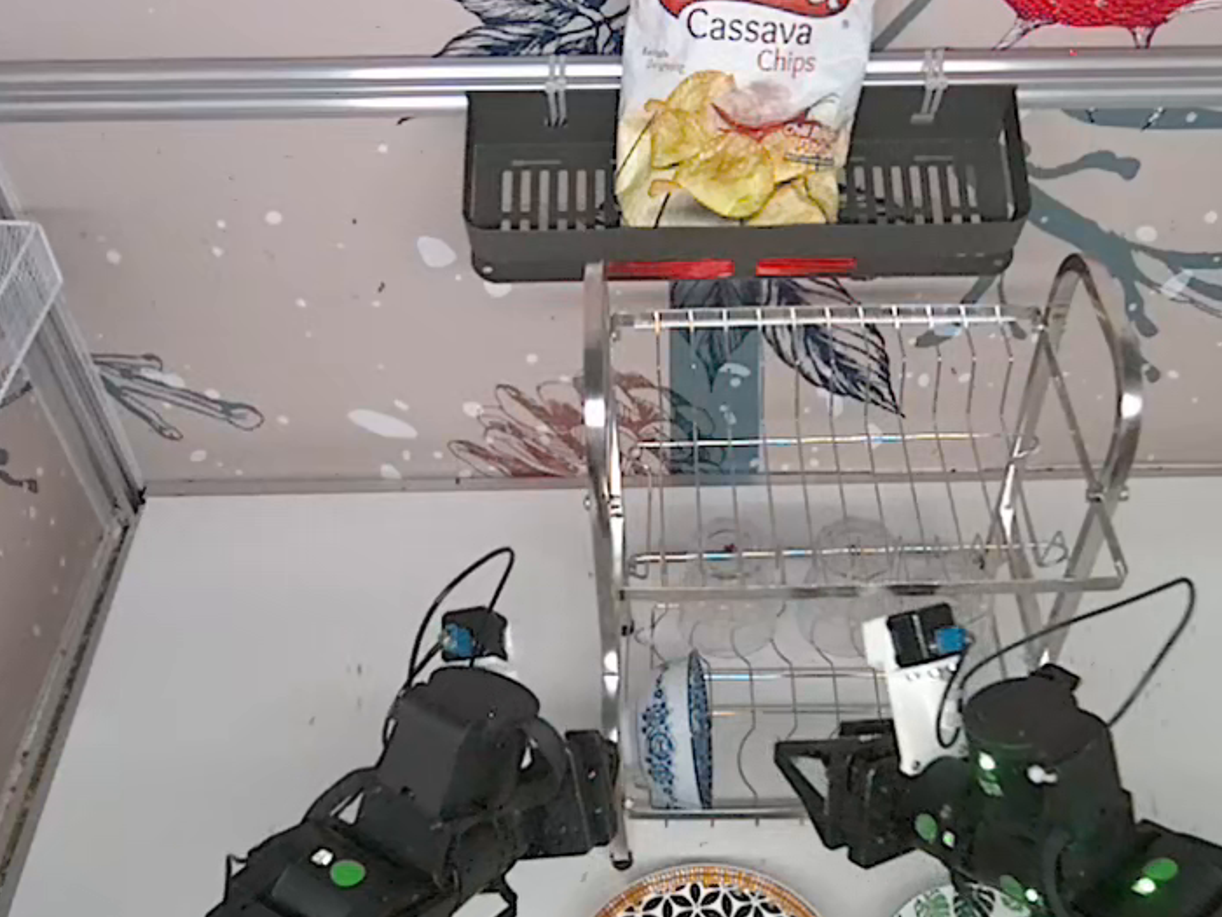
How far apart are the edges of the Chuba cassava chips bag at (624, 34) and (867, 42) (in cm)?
16.5
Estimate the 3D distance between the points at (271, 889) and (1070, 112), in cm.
84.5
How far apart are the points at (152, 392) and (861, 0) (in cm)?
73.5
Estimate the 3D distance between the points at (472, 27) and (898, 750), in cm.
62.5
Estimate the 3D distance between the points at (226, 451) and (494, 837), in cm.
73.3
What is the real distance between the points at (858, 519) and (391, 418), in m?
0.475
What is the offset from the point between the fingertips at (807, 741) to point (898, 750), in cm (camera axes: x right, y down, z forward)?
4.0, -0.7, -10.1
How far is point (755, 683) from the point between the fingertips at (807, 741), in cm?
20.3
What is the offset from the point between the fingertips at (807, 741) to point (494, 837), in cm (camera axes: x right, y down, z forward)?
-18.1, 3.2, -15.5
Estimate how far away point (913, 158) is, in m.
0.962
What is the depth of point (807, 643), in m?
1.052
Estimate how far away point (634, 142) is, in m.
0.908
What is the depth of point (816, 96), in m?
0.877
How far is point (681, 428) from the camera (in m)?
1.246
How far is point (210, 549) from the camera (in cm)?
124.3
